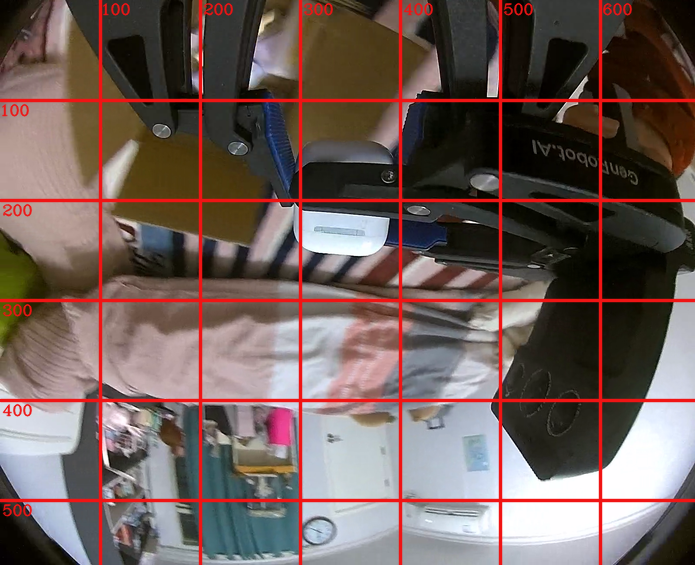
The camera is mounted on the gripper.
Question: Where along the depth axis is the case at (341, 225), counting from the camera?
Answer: 11.6cm.

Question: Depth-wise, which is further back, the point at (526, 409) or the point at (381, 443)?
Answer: The point at (381, 443).

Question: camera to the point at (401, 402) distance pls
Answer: 70.2cm.

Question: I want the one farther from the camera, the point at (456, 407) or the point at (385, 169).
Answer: The point at (456, 407).

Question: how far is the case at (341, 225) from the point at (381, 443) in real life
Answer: 366.0cm.

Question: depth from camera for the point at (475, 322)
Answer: 67.1cm.

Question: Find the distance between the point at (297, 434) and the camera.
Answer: 252.7cm.

